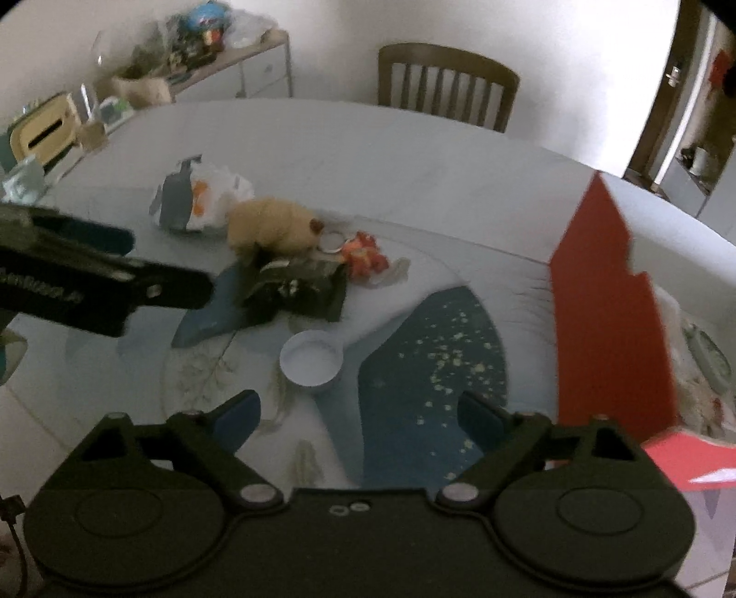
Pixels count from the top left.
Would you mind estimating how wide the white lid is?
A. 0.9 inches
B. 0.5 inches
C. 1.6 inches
C.
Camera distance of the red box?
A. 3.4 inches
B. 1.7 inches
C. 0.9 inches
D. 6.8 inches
D.
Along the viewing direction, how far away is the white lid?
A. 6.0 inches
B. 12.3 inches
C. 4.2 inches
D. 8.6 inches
D.
